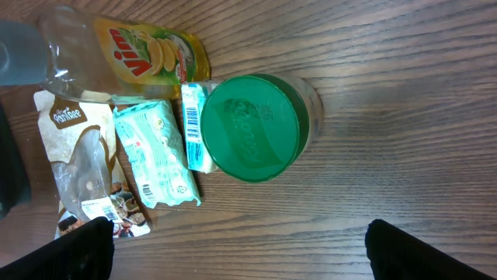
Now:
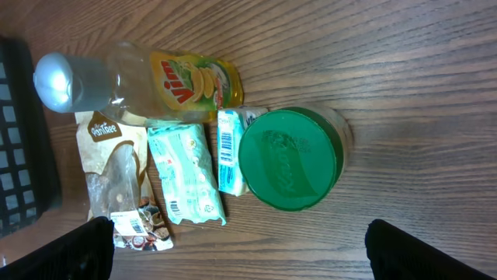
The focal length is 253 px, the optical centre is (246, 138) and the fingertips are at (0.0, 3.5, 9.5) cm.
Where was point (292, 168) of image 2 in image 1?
[256, 137]
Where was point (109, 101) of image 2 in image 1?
[46, 72]
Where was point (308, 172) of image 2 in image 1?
[272, 139]
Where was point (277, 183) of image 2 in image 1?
[242, 154]
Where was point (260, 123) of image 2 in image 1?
[220, 91]
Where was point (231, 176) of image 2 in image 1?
[200, 153]
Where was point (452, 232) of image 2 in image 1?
[419, 194]
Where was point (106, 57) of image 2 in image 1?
[39, 21]
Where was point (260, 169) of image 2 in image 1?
[224, 140]
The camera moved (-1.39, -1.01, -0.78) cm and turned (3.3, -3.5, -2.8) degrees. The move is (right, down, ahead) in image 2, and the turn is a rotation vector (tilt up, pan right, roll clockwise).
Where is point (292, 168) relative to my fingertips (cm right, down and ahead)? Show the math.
Same point in image 1: (256, 137)
Lens distortion: small
Without the rotation = (256, 137) rotated by (-3.3, 3.5, 2.8) degrees = (271, 152)
Parallax in x = 271 - 292 = -21 px
Pixels from centre = 271 - 246 = 25 px
Depth = (focal length × move right - pixels from centre × move ahead) / parallax = (253 × (-1.39) - 25 × (-0.78)) / (-21) = (-351.67 - (-19.5)) / (-21) = -332.17 / (-21) = 15.8 cm
Right of the camera = (x - centre x) × depth / focal length = (292 - 246) × 15.8 / 253 = 2.9 cm
Down from the camera = (y - centre y) × depth / focal length = (168 - 138) × 15.8 / 253 = 1.9 cm
From the fingertips = (right, down, depth) - fingertips = (2.9, 1.9, 15.8) - (0.0, 3.5, 9.5) = (2.9, -1.6, 6.3) cm
Between the fingers? no
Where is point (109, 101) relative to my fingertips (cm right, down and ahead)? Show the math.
Same point in image 1: (46, 72)
Lens distortion: small
Without the rotation = (46, 72) rotated by (-3.3, 3.5, 2.8) degrees = (75, 81)
Parallax in x = 75 - 109 = -34 px
Pixels from centre = 75 - 246 = -171 px
Depth = (focal length × move right - pixels from centre × move ahead) / parallax = (253 × (-1.39) - (-171) × (-0.78)) / (-34) = (-351.67 - 133.38) / (-34) = -485.05 / (-34) = 14.3 cm
Right of the camera = (x - centre x) × depth / focal length = (109 - 246) × 14.3 / 253 = -7.7 cm
Down from the camera = (y - centre y) × depth / focal length = (101 - 138) × 14.3 / 253 = -2.1 cm
From the fingertips = (right, down, depth) - fingertips = (-7.7, -2.1, 14.3) - (0.0, 3.5, 9.5) = (-7.7, -5.6, 4.8) cm
Between the fingers? no
